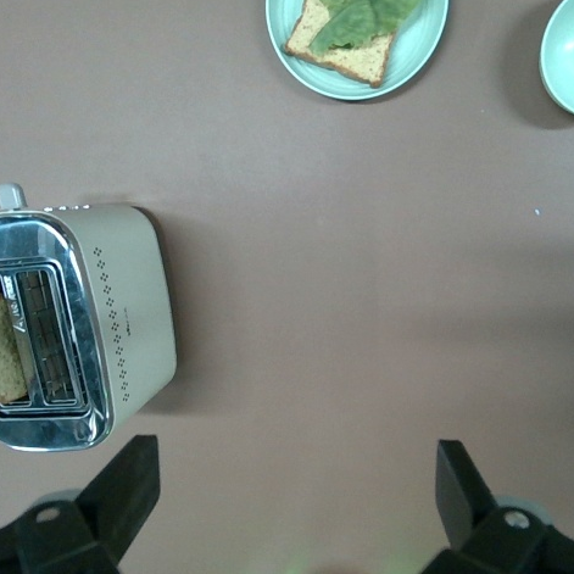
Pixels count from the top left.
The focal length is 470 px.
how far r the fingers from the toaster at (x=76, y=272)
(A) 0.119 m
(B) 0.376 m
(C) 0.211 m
(B) 0.376 m
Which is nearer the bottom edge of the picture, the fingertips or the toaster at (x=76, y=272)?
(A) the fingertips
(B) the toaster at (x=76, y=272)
(A) the fingertips
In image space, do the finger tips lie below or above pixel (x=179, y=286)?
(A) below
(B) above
(A) below
